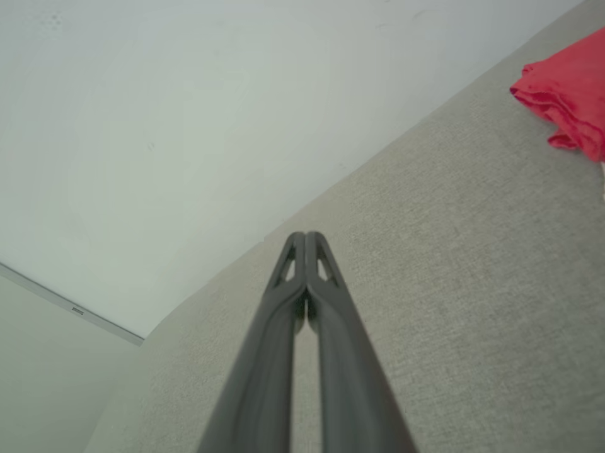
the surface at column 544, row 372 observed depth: 14.4 cm
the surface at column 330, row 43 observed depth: 52.3 cm
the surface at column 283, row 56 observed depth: 54.1 cm
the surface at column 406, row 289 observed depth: 23.0 cm
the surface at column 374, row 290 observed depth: 25.2 cm
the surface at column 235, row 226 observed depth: 77.6 cm
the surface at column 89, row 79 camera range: 59.4 cm
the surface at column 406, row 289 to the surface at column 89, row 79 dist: 70.6 cm
